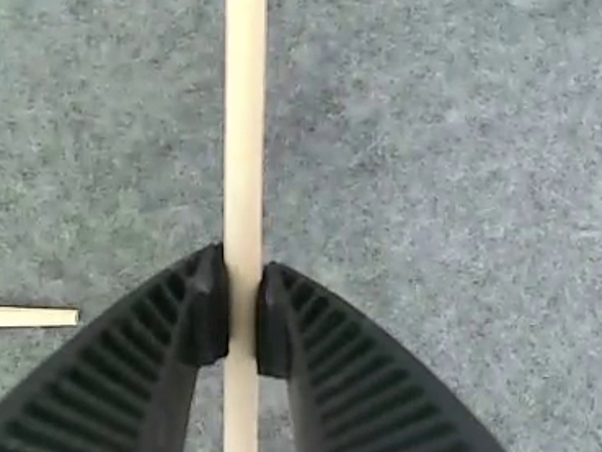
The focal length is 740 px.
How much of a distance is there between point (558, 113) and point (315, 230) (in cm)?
8.7

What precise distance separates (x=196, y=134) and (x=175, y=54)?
0.085 ft

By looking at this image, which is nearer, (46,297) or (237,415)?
(237,415)

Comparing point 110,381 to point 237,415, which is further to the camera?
point 237,415

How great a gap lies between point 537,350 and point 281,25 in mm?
126

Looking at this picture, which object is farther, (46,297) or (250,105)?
(46,297)

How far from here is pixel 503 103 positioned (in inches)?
9.26

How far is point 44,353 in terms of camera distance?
21.2cm

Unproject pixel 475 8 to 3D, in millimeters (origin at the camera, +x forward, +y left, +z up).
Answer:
(236, -56, 70)

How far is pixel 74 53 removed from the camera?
8.60 inches

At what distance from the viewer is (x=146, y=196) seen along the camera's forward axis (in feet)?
0.717

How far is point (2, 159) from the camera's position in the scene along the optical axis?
0.214 meters

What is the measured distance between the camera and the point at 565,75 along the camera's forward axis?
0.782 ft

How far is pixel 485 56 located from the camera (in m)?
0.236

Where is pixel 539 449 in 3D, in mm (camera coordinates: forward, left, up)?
(229, -70, -65)

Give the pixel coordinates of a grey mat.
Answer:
(544, 178)

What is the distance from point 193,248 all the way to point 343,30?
83 mm

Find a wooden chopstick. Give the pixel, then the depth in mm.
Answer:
[247,13], 119 mm

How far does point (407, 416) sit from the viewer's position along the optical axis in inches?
3.77
